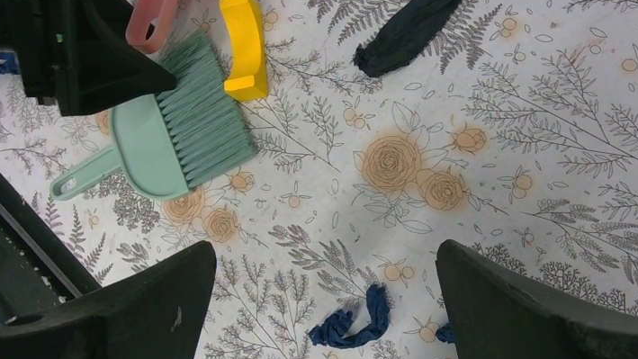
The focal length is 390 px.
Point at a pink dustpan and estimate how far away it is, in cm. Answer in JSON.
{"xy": [156, 5], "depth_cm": 29.8}
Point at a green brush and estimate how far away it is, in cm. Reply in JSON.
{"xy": [182, 139], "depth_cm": 31.8}
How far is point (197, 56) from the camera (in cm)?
31.4
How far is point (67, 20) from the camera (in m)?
0.214
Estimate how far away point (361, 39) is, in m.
0.292
